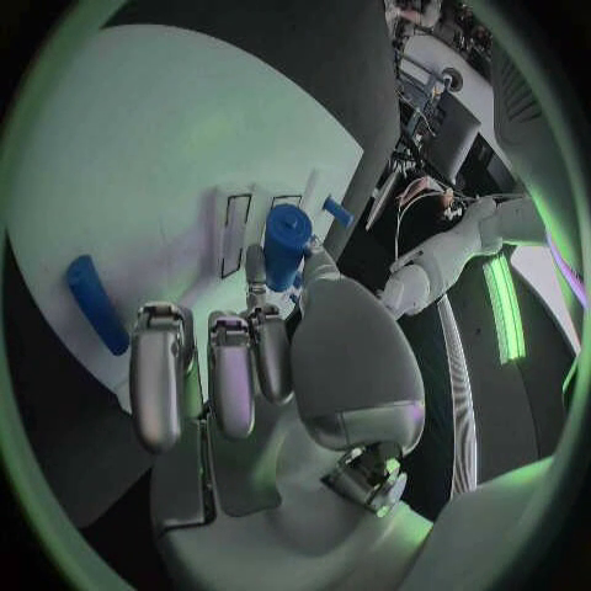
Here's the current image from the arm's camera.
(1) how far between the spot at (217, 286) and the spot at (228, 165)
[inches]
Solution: Roughly 3.3 in.
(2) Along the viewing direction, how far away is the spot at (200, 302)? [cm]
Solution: Roughly 12.9 cm.
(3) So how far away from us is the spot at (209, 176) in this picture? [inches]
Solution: Roughly 3.1 in from the viewpoint.
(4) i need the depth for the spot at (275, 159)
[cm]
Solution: About 10.9 cm from the camera.
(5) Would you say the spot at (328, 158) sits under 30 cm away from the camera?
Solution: yes
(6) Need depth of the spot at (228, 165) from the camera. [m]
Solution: About 0.083 m from the camera.
